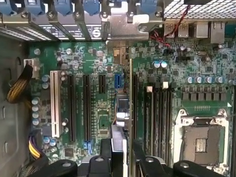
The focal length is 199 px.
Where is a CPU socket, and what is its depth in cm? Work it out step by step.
Position in the image: (202, 139)
Edge pixels: (174, 141), (228, 141)
Size in the image = 228 − 174 = 54 px
True size ≈ 7.6 cm
Depth = focal length × true size ÷ size in the image = 199 × 7.6 ÷ 54 = 28.0 cm
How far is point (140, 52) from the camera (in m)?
0.26
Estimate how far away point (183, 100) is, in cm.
26.6
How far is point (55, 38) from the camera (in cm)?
23.5
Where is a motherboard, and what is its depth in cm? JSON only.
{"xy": [96, 87], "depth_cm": 26.4}
